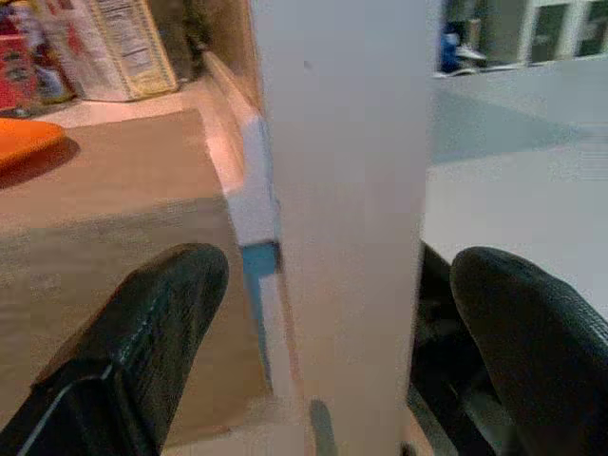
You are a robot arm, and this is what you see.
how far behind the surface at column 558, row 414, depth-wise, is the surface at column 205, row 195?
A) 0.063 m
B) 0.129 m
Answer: B) 0.129 m
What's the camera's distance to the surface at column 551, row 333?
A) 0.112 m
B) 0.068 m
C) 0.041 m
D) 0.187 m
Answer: B) 0.068 m
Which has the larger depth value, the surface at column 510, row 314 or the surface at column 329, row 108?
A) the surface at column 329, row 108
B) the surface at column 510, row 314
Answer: A) the surface at column 329, row 108
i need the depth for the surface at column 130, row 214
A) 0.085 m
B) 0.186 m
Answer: B) 0.186 m
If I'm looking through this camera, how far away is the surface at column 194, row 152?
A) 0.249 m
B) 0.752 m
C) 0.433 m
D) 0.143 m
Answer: A) 0.249 m
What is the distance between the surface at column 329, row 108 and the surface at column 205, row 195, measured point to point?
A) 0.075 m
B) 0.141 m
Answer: A) 0.075 m
